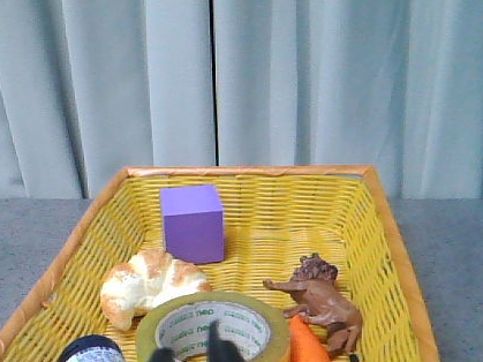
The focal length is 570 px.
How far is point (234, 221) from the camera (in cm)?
63.8
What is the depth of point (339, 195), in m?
0.620
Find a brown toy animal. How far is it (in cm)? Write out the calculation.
Pixel: (321, 296)
Edges: (296, 270), (353, 352)
Apparent span = sqrt((353 - 296)**2 + (352 - 270)**2) = 100 px
Physical span ~ 8.8 cm
Distance from the camera = focal length * physical span / apparent span = 570 * 8.8 / 100 = 50.2 cm
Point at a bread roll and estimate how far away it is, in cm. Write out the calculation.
Pixel: (146, 284)
Edges: (101, 307), (187, 263)
Apparent span = sqrt((187 - 101)**2 + (307 - 263)**2) = 97 px
Physical span ~ 8.6 cm
Distance from the camera = focal length * physical span / apparent span = 570 * 8.6 / 97 = 50.5 cm
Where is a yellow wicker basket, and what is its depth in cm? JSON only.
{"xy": [401, 268], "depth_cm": 44.0}
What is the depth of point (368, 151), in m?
0.736
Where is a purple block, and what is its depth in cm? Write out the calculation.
Pixel: (190, 221)
Edges: (163, 227), (224, 223)
Apparent span = sqrt((224 - 163)**2 + (227 - 223)**2) = 61 px
Physical span ~ 6.0 cm
Distance from the camera = focal length * physical span / apparent span = 570 * 6.0 / 61 = 56.1 cm
